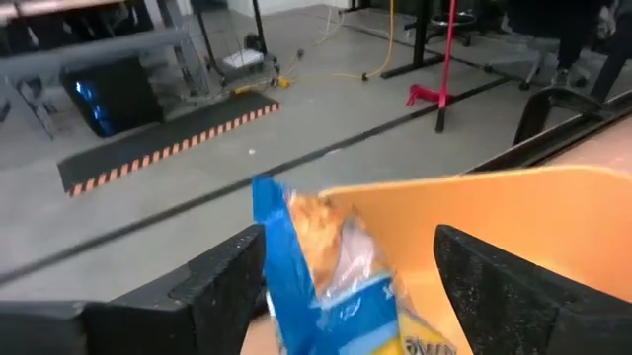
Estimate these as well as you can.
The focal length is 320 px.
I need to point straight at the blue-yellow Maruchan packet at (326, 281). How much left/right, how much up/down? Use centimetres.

Shift it 0.7 cm to the left and 1.7 cm down.

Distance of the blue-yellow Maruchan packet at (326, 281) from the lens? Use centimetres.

11.3 cm from the camera.

